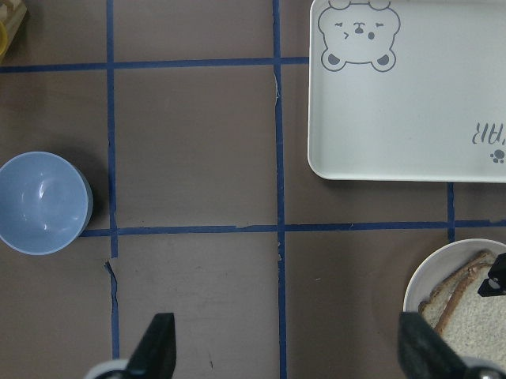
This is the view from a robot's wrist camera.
Input: Should you shift left or right to be lined up with the bread at (470, 320)?
[A] right [B] left
Output: A
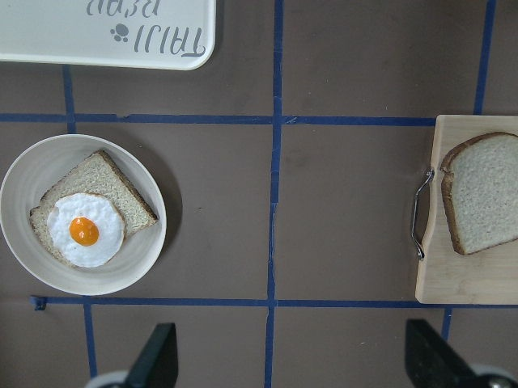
Input: Should you shift left or right to be lined up with the plate at (45, 162)?
[A] left [B] right
Output: A
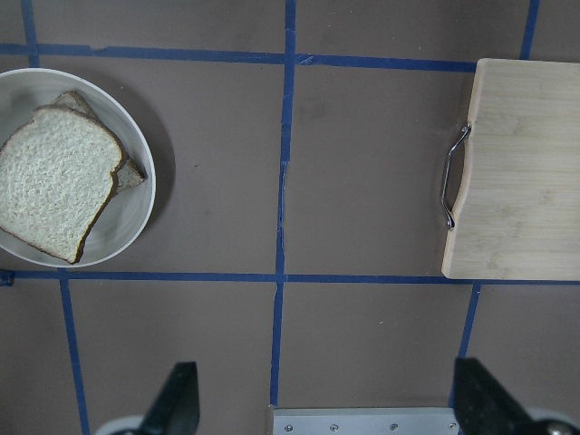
Input: Should you shift left or right to be lined up with the bread at (61, 160)?
[A] right [B] left
Output: B
